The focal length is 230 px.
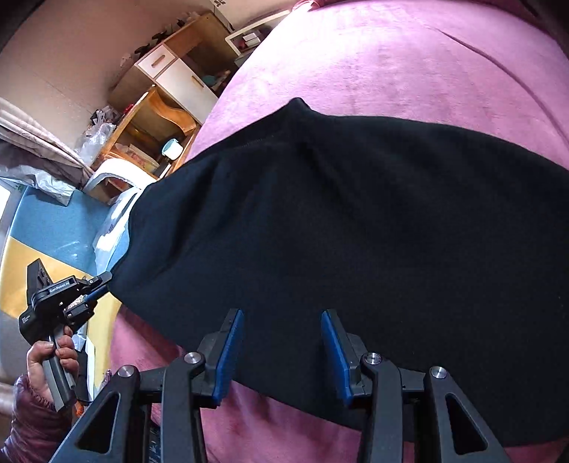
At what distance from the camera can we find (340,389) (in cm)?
6.7

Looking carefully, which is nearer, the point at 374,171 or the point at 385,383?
the point at 385,383

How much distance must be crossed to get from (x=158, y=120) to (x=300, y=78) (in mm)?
1316

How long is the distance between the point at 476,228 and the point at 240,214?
191 millimetres

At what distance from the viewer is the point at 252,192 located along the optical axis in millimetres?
209

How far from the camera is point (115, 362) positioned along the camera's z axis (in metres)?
0.212

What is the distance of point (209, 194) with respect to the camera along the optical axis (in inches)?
9.09

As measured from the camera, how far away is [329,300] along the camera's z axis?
0.140 meters

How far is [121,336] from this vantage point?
22.8cm

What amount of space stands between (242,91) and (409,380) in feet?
1.485

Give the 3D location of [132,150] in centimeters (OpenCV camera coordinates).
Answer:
(-85.3, -48.2, 102.0)

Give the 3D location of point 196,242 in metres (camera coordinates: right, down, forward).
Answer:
(-0.088, 0.010, 0.218)

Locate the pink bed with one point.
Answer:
(413, 60)

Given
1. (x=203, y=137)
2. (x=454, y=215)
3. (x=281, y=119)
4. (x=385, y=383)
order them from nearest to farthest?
(x=385, y=383) < (x=454, y=215) < (x=281, y=119) < (x=203, y=137)

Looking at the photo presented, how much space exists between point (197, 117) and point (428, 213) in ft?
4.847

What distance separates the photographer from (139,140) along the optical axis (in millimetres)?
1228

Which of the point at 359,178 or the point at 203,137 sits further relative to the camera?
the point at 203,137

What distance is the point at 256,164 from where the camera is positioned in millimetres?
216
